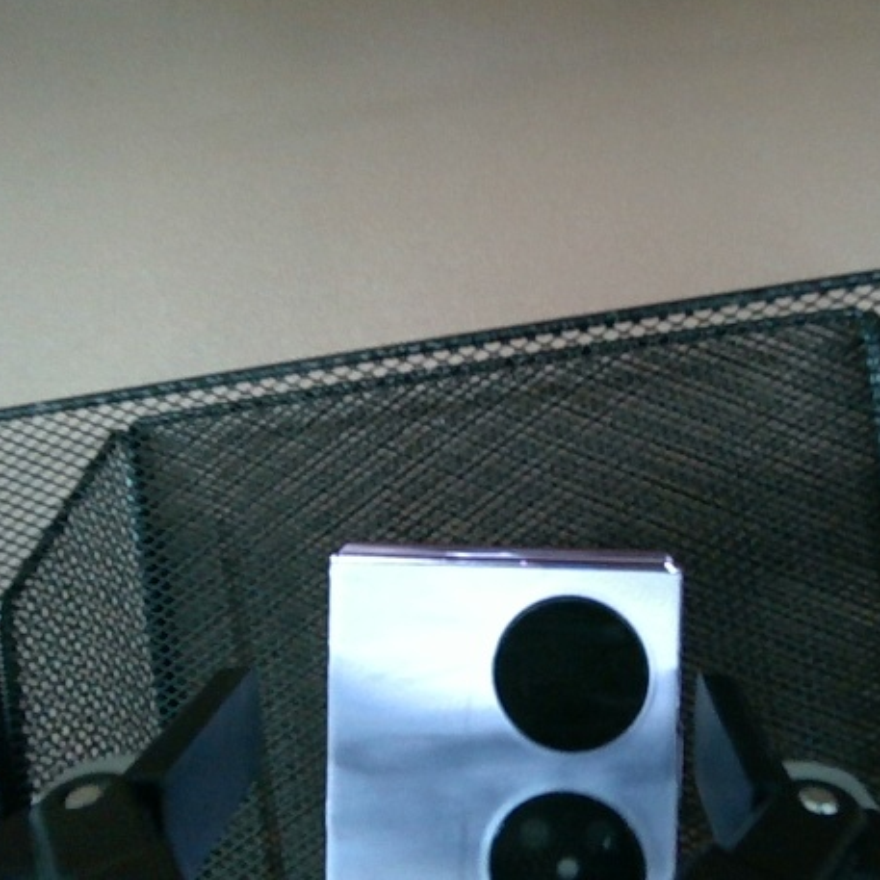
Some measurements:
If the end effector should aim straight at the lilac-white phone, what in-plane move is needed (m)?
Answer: 0.004 m to the right; 0.000 m down
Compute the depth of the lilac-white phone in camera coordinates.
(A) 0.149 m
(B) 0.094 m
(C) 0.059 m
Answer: (A) 0.149 m
